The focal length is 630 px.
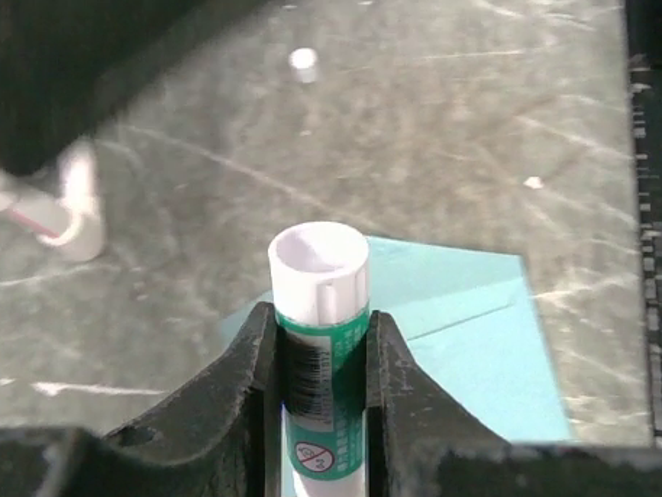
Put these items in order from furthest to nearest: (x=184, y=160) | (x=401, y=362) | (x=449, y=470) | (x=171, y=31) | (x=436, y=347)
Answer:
(x=184, y=160) > (x=436, y=347) > (x=401, y=362) > (x=171, y=31) > (x=449, y=470)

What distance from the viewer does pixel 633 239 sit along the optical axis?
0.435 metres

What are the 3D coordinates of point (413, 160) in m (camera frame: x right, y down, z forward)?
(0.065, -0.069, 0.483)

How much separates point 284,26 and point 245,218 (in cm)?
18.1

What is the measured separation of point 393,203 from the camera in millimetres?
473

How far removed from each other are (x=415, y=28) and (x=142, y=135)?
9.68 inches

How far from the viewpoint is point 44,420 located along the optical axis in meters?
0.459

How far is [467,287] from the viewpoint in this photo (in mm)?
435

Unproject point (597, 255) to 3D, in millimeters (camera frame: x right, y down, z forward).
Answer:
(190, 5, 435)

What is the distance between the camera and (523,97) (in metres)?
0.486

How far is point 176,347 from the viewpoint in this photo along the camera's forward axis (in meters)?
0.462

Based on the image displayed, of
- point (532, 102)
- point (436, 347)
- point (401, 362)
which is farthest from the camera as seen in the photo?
point (532, 102)

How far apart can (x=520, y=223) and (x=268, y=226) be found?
7.44 inches

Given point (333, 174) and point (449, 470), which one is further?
point (333, 174)

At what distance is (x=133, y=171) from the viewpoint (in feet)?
1.704

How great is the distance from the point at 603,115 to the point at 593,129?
1.5 cm

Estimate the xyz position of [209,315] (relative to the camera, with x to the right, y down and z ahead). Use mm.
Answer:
(-89, 49, 466)

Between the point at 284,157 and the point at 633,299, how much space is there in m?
0.280

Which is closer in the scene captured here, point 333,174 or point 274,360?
point 274,360

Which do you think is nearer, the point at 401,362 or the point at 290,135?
the point at 401,362

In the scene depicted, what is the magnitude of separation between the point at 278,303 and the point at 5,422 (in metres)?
0.423

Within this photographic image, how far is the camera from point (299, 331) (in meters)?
0.122

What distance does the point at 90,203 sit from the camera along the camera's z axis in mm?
482
